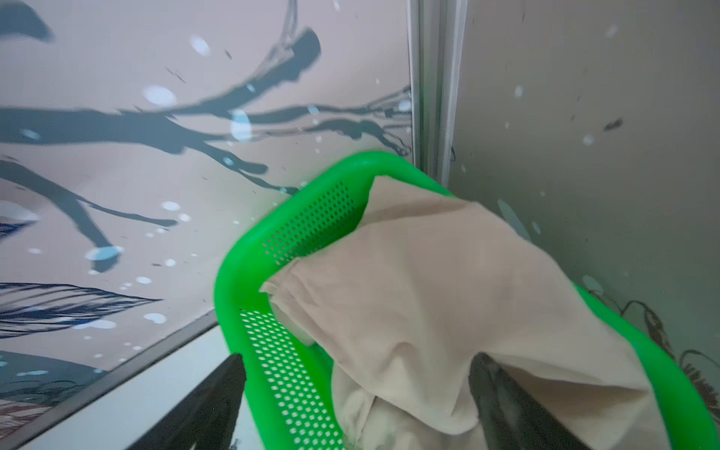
Input: Operator question: how far should I jog the arm left/right and up/down to center on the green basket located at 288,369? (Unit: mm)
Output: 69 mm to the left / 153 mm down
Input: If the hand keeps moving straight where it points, how far until the fingertips are level with the green basket located at 288,369? (Unit: mm)
Output: about 104 mm
